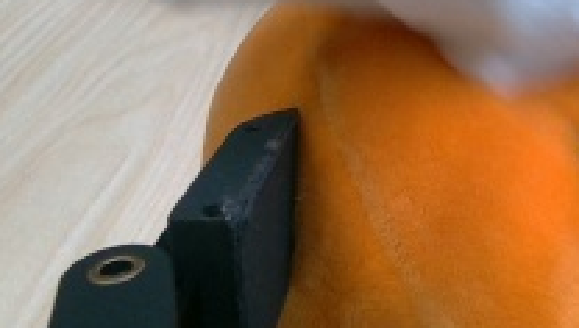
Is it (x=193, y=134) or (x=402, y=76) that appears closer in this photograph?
(x=402, y=76)

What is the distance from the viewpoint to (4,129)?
0.23 meters

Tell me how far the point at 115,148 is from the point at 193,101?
0.03 metres

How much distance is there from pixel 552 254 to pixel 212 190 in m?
0.05

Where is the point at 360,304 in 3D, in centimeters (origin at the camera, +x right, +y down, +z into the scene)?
(0.9, 1.8, 7.9)

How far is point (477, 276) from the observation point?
8.6cm

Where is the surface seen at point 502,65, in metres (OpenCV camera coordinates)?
(0.034, -0.016, 0.092)

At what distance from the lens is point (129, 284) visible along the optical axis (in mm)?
66

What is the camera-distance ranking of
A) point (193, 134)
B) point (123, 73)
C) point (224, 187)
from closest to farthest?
point (224, 187)
point (193, 134)
point (123, 73)

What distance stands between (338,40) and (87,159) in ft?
0.49

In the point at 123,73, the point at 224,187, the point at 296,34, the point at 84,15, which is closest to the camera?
the point at 224,187

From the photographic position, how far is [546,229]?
8.6 centimetres

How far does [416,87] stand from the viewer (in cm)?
9.1

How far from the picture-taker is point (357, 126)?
8.6 centimetres

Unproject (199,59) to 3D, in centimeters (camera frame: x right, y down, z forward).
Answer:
(-3.5, -4.2, 24.9)

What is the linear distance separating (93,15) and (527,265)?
0.23 metres

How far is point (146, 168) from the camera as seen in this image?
21.8 cm

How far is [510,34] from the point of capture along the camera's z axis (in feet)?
0.28

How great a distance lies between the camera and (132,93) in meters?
0.24

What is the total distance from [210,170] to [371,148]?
23 millimetres

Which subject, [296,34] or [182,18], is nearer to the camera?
[296,34]

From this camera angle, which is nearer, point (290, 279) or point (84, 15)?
point (290, 279)

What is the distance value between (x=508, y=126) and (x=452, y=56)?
1.4cm
